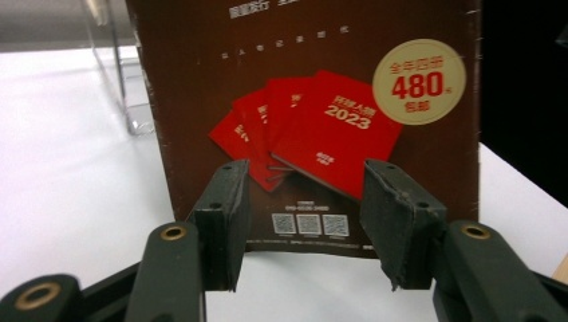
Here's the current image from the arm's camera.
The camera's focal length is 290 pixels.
Operator: Which is nearest the camera out of the spot at pixel (423, 161) and the spot at pixel (320, 256)?
[A] the spot at pixel (320, 256)
[B] the spot at pixel (423, 161)
Robot: [B]
Operator: Find the depth of the spot at pixel (354, 278).
[A] 9.6 inches
[B] 16.9 inches
[C] 5.5 inches
Robot: [A]
Operator: Guess how far the cover at (315, 126) is from the lens.
[A] 5.2 inches
[B] 7.6 inches
[C] 15.8 inches
[D] 10.9 inches
Robot: [B]
Operator: How far apart, point to point, are the spot at pixel (98, 66) and the cover at (315, 126)?
[A] 12.5 inches
[B] 21.0 inches
[C] 7.4 inches
Robot: [A]
Operator: Need to know if the spot at pixel (98, 66) is further from the camera than the spot at pixel (55, 133).
[A] No
[B] Yes
Robot: [B]
Operator: If you measured straight from the spot at pixel (544, 208) to the spot at pixel (423, 161) with a ruler, what would you get?
[A] 6.4 inches
[B] 13.3 inches
[C] 9.2 inches
Robot: [B]
Operator: Along the viewing direction, how far away is the spot at pixel (225, 99)?
[A] 8.0 inches
[B] 5.1 inches
Robot: [A]
Operator: Estimate how far the spot at pixel (320, 256) lies from the spot at pixel (354, 278) in the physical scene.
[A] 0.7 inches
[B] 0.4 inches
[C] 1.3 inches
Robot: [C]
